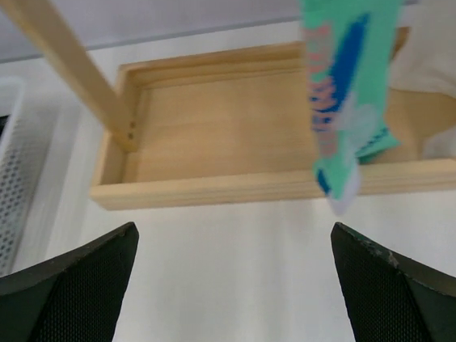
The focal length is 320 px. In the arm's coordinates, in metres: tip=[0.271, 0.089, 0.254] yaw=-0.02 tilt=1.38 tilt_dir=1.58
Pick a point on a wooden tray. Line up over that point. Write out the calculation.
Wooden tray: pixel (221, 116)
Going straight down, the gripper lands at: (273, 304)
Error right in the picture ≈ -0.063 m
Error up in the picture ≈ 0.273 m
Picture right, in the arm's axes = (cos(yaw), sin(yaw)) = (cos(-0.02), sin(-0.02)) = (1.000, -0.020)
Picture up, in the arm's axes = (-sin(yaw), cos(yaw)) = (0.020, 1.000)
Move = error right * picture right + error up * picture up = -0.063 * (1.000, -0.020) + 0.273 * (0.020, 1.000) = (-0.058, 0.274) m
New position = tip + move = (0.271, 0.089) + (-0.058, 0.274) = (0.213, 0.363) m
Distance to move = sqrt((-0.058)^2 + 0.274^2) = 0.280 m
Lined up before the move (within 0.02 m)? 0.280 >= 0.02, so no
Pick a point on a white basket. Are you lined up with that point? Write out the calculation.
White basket: pixel (11, 177)
Going straight down, the gripper lands at: (273, 304)
Error right in the picture ≈ -0.344 m
Error up in the picture ≈ 0.163 m
Picture right, in the arm's axes = (cos(yaw), sin(yaw)) = (cos(-0.02), sin(-0.02)) = (1.000, -0.020)
Picture up, in the arm's axes = (-sin(yaw), cos(yaw)) = (0.020, 1.000)
Move = error right * picture right + error up * picture up = -0.344 * (1.000, -0.020) + 0.163 * (0.020, 1.000) = (-0.341, 0.170) m
New position = tip + move = (0.271, 0.089) + (-0.341, 0.170) = (-0.070, 0.259) m
Distance to move = sqrt((-0.341)^2 + 0.170^2) = 0.381 m
Lined up (within 0.02 m)? 0.381 >= 0.02, so no
